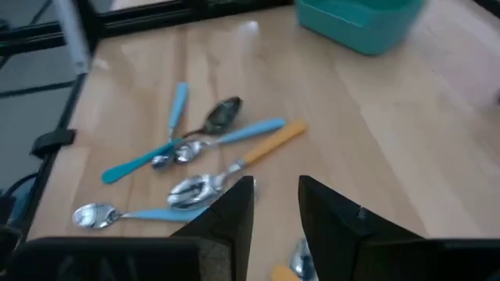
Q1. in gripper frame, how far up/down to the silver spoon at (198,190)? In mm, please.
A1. 90 mm down.

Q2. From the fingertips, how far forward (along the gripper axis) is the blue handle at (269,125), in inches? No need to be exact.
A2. 9 in.

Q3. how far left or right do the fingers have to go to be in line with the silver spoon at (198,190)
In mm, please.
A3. 68 mm to the left.

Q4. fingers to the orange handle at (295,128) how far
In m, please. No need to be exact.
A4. 0.22 m.

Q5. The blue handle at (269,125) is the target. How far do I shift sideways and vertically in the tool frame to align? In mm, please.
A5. 12 mm to the right, 39 mm down.

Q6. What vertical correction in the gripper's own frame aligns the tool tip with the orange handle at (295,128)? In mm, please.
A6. 42 mm down.

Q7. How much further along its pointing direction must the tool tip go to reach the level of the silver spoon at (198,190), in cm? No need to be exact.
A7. 14 cm.

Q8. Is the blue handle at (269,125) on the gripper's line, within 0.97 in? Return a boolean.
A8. False

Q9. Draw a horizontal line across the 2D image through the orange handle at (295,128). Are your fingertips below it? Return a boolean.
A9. True.

